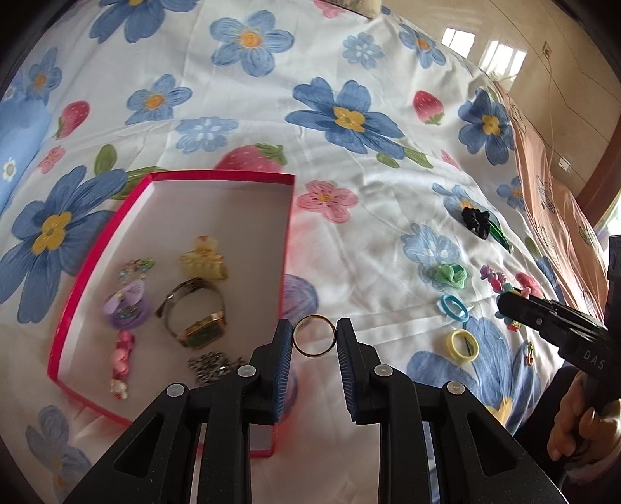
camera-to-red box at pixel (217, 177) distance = 27.8cm
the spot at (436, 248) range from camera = 29.9cm
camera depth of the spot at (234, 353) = 17.0cm
